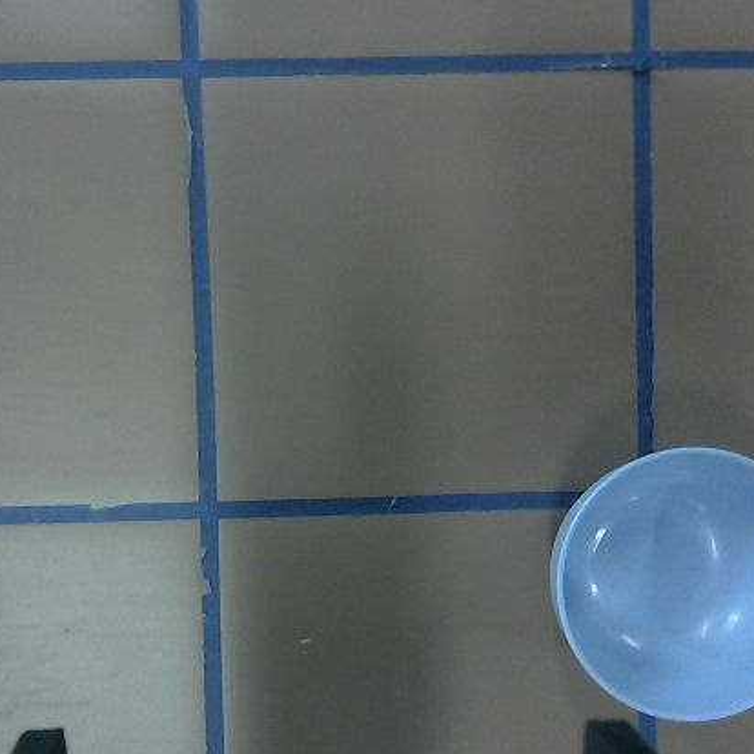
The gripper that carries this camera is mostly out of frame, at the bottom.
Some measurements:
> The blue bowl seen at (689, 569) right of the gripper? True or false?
true
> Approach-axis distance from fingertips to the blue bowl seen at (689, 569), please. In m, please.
roughly 0.303 m
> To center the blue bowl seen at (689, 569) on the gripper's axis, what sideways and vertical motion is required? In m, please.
0.225 m right / 0.048 m down
